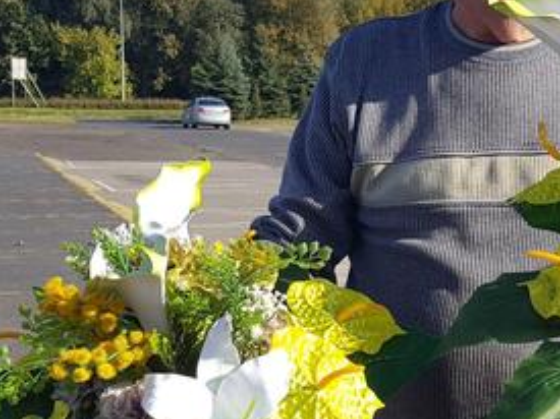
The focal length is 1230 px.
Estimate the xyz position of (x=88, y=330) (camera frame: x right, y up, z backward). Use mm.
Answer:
(-228, -146, -1497)

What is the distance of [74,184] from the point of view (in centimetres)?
1915

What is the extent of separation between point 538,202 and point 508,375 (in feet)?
1.31

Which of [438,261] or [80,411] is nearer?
[80,411]

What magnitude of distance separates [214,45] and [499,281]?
2168 inches

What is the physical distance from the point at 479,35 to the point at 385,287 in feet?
1.40

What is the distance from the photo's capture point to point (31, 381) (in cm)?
154

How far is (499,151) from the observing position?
6.08ft

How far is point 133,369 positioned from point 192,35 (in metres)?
61.1

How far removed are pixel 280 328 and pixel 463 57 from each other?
645 millimetres

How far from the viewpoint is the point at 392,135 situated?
192 centimetres

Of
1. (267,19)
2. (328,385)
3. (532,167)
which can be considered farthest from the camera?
(267,19)

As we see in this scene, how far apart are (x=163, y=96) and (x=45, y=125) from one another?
65.9 ft

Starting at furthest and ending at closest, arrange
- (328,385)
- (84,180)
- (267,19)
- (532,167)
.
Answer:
(267,19) > (84,180) > (532,167) > (328,385)

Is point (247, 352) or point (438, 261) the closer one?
point (247, 352)

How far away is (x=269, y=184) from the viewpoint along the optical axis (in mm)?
18694

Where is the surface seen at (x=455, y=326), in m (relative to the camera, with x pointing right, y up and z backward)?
(0.22, -0.15, -1.51)

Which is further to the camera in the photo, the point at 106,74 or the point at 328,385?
the point at 106,74

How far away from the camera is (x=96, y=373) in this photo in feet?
4.82

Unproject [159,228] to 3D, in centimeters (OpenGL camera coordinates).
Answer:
(-15, -2, -154)

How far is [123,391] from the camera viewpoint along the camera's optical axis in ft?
4.62

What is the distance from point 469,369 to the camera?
1.82 m

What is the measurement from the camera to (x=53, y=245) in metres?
12.5
